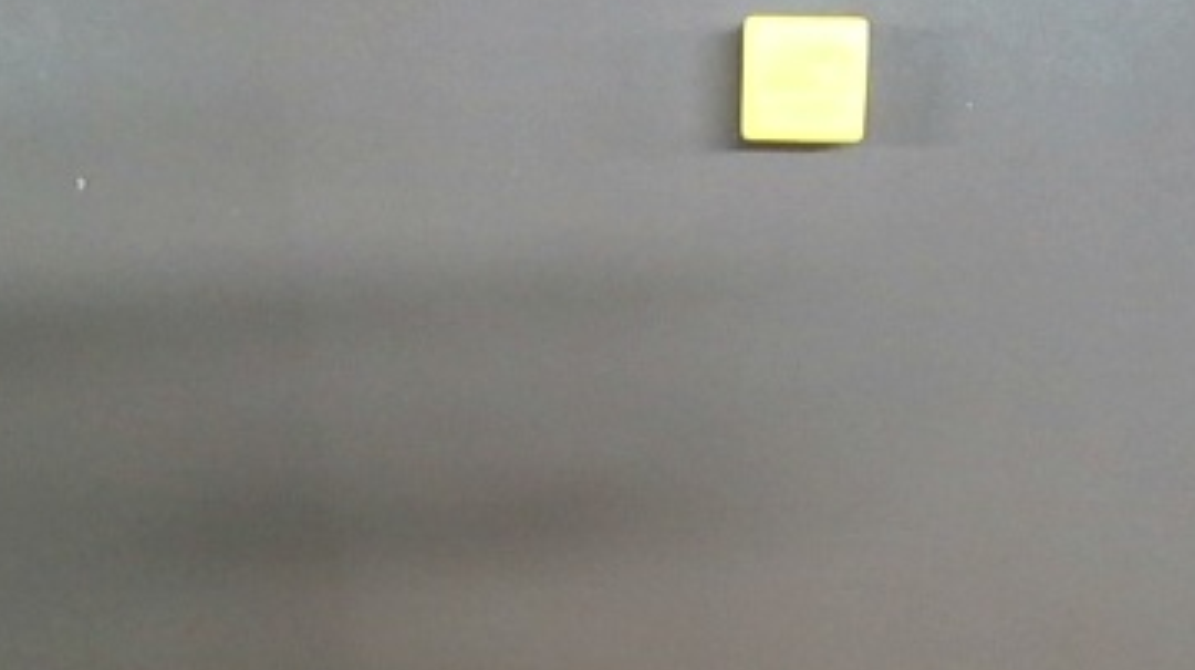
In this image, the depth of the yellow block is roughly 52.6 centimeters.
The width across the yellow block works out to 5.0 centimeters.
